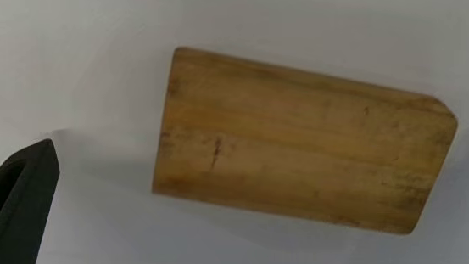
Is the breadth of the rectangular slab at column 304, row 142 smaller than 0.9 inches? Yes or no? no
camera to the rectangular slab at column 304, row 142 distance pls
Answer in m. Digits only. 0.124
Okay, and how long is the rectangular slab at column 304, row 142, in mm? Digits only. 65
